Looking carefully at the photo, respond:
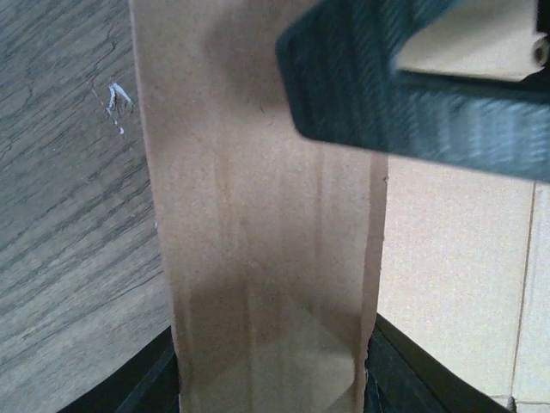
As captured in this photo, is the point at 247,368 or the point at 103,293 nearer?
the point at 247,368

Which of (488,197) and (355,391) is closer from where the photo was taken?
(355,391)

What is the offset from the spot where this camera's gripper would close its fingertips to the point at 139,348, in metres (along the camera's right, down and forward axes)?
(-0.075, 0.039, 0.084)

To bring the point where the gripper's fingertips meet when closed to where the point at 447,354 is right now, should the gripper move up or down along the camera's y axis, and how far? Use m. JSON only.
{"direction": "down", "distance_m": 0.045}

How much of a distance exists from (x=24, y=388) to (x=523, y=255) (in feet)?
0.908

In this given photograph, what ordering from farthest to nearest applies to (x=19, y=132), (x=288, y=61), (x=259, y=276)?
1. (x=19, y=132)
2. (x=259, y=276)
3. (x=288, y=61)

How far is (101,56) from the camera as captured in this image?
15.4cm

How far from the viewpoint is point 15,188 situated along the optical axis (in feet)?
0.536

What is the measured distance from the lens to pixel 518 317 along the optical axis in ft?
0.589

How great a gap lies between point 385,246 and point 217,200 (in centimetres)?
12.6

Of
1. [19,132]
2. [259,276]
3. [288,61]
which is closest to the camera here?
[288,61]

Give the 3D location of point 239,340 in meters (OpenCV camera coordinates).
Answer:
(-0.008, 0.028, 0.073)

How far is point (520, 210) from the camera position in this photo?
169 mm

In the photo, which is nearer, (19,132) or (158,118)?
(158,118)

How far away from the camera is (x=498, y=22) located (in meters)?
0.146

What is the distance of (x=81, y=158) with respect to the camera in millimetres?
162

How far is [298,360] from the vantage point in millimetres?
77

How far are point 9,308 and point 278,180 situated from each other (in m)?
0.186

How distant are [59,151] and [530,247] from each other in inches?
9.52

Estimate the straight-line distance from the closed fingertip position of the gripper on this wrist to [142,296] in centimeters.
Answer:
10.7

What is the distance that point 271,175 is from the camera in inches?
2.59

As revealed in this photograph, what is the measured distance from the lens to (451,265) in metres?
0.174

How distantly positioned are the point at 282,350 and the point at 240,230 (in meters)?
0.030

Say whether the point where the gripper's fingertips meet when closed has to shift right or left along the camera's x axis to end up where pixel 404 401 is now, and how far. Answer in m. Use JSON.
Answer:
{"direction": "right", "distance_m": 0.023}

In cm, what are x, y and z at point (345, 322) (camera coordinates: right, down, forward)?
(1.6, 2.6, 7.7)

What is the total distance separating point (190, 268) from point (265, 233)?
0.016m

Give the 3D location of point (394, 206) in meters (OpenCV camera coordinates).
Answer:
(0.057, -0.001, 0.167)
